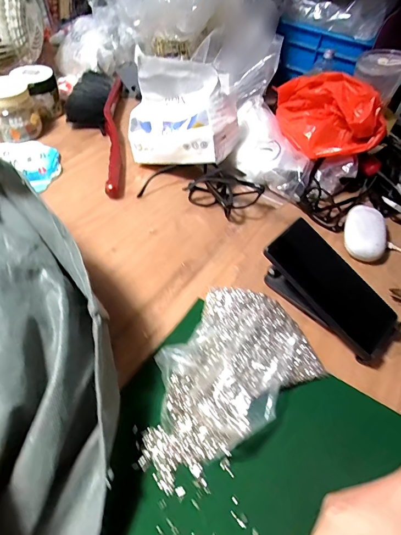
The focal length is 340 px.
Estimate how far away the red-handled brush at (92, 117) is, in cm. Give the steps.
Edge pixels: (107, 76), (110, 198)
Physical span parallel to the image plane ≈ 22.7 cm
Apparent span = √((110 − 107)² + (198 − 76)²) = 122 px
Depth = focal length × physical span ÷ apparent span = 340 × 22.7 ÷ 122 = 63.3 cm
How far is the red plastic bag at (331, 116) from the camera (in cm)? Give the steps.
Edge pixels: (275, 117), (385, 118)
Physical span parallel to the image plane ≈ 16.9 cm
Apparent span = √((385 − 275)² + (118 − 117)²) = 110 px
Depth = focal length × physical span ÷ apparent span = 340 × 16.9 ÷ 110 = 52.2 cm
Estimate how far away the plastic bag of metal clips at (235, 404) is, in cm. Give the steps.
Edge pixels: (143, 454), (296, 322)
Physical span parallel to the image plane ≈ 20.6 cm
Apparent span = √((296 − 143)² + (454 − 322)²) = 202 px
Depth = focal length × physical span ÷ apparent span = 340 × 20.6 ÷ 202 = 34.7 cm
